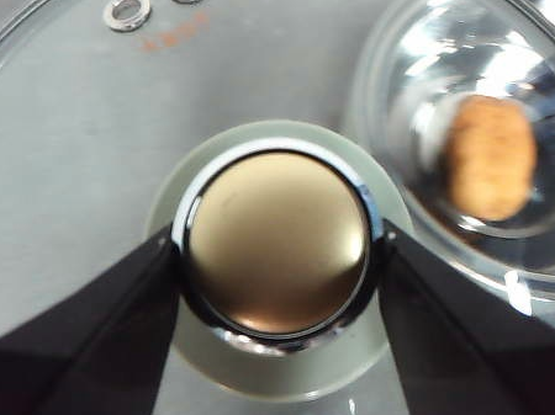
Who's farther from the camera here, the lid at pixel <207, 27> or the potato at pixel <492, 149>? lid
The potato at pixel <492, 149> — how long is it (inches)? 3
